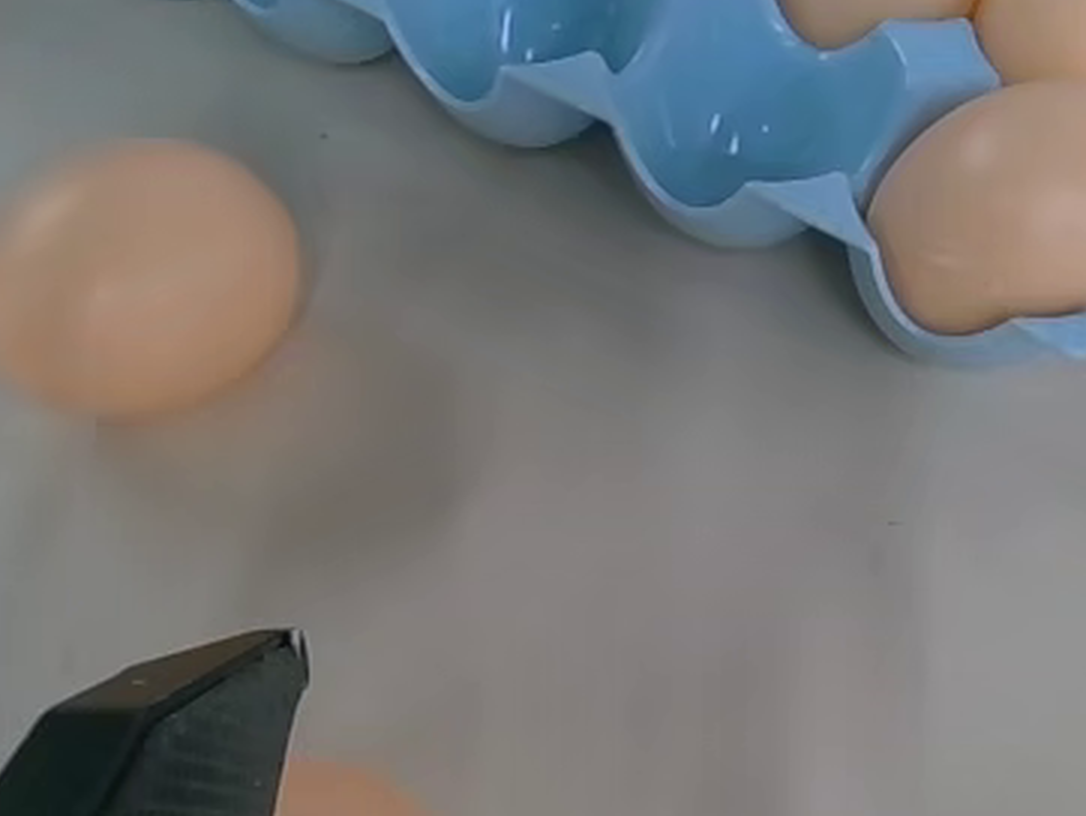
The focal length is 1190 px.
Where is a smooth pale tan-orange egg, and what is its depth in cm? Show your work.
Location: (136, 277)
Opposite edges: (133, 142), (133, 415)
Apparent span = 415 - 142 = 273 px
Real span ≈ 4.3 cm
Depth = focal length * real span / apparent span = 1190 * 4.3 / 273 = 18.7 cm
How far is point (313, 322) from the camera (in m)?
0.206
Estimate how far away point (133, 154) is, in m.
0.185
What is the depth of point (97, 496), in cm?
18.7
